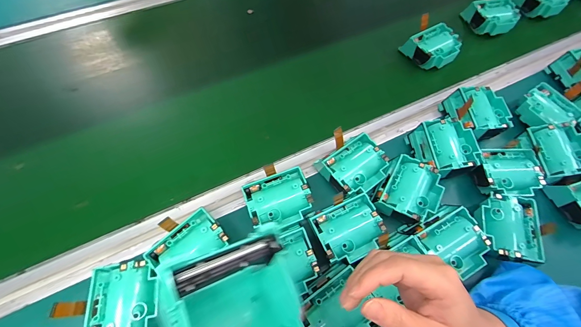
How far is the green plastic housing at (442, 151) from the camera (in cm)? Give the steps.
Edges: (413, 156), (472, 130)
Actual span ~ 8.8 cm
Apparent span = sqrt((472 - 413)**2 + (156 - 130)**2) = 64 px
Focal length ~ 290 px
Distance = focal length * actual span / apparent span = 290 * 8.8 / 64 = 39.9 cm
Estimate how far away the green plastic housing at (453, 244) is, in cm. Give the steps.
Edges: (439, 219), (477, 272)
Actual span ~ 7.5 cm
Apparent span = sqrt((477 - 439)**2 + (272 - 219)**2) = 65 px
Distance = focal length * actual span / apparent span = 290 * 7.5 / 65 = 33.5 cm
